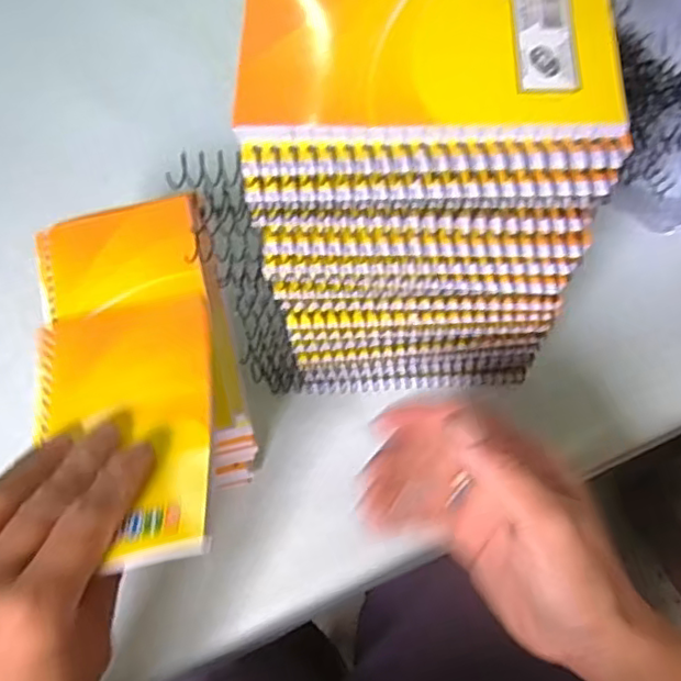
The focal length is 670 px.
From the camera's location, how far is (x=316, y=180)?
24.8 cm

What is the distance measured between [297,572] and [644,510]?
2.813ft

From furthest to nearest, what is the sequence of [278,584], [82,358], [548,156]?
[278,584], [82,358], [548,156]

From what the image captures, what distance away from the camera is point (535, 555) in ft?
0.806

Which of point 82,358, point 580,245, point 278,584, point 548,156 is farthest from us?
point 278,584

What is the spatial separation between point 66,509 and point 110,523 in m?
0.017

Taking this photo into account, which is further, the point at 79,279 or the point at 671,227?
the point at 671,227

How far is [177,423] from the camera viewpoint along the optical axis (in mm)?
288

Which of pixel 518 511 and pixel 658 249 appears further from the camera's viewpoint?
pixel 658 249

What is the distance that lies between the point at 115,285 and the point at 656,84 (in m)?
0.384

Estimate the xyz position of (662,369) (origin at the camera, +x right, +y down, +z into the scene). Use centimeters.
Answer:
(19.6, 2.0, 40.9)

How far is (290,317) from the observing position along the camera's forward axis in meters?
0.328

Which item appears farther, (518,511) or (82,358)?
(82,358)

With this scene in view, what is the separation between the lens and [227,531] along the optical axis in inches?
14.56

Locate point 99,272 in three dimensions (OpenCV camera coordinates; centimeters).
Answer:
(-12.4, -3.3, 35.0)

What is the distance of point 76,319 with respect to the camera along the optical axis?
1.087ft

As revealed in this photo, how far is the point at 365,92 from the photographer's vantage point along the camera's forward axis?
24.1 cm

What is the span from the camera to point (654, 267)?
0.422 meters

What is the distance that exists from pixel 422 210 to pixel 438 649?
33.1 cm

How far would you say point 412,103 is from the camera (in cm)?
24.0

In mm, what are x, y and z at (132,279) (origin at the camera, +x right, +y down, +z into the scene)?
(-108, -29, 353)

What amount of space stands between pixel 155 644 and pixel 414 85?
0.292 meters

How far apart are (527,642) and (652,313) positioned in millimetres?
231
